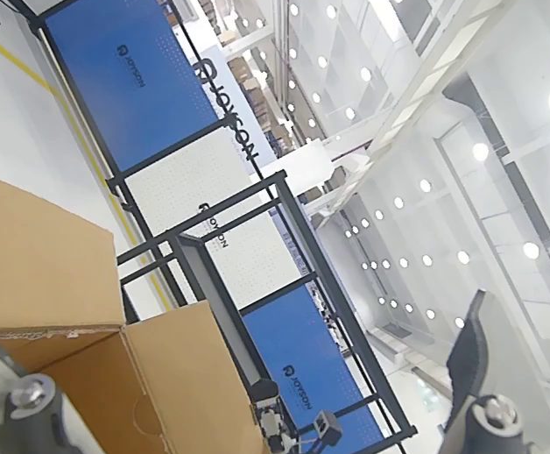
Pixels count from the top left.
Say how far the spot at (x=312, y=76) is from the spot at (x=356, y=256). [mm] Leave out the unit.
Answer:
3041
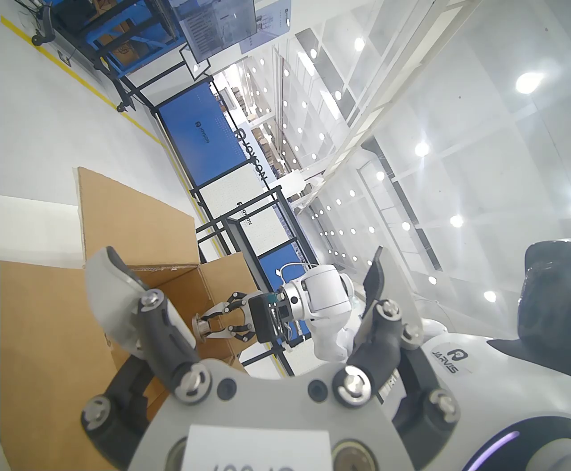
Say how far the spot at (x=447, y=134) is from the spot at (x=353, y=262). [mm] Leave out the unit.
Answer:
4213
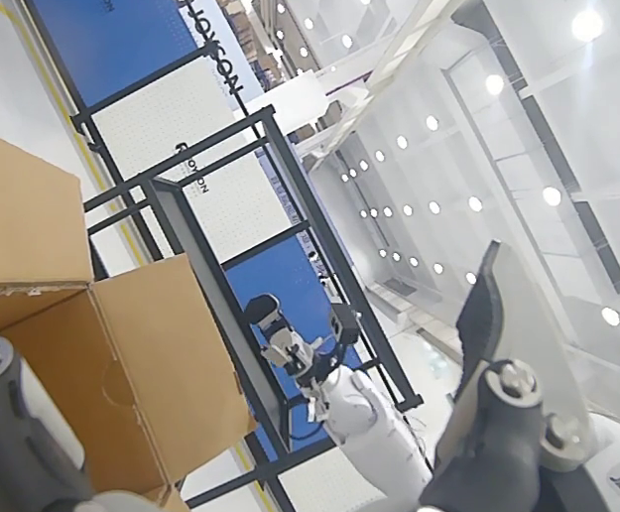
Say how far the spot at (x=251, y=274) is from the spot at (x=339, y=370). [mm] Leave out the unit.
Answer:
2566
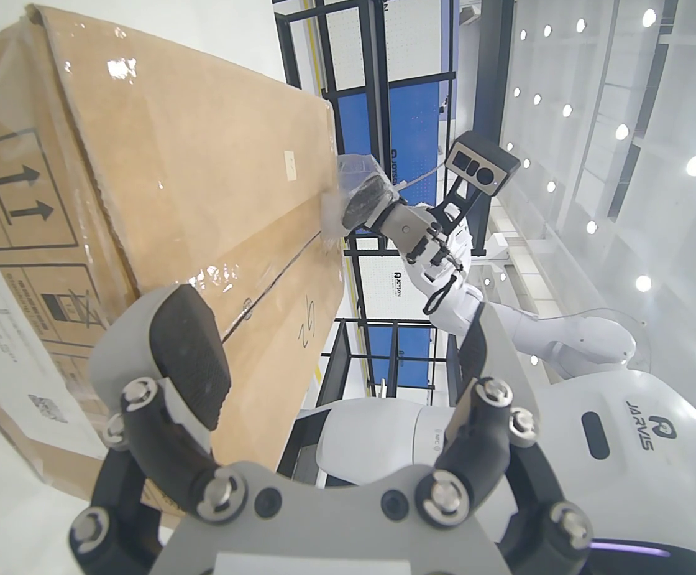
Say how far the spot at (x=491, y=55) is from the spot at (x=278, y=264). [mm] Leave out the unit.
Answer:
946
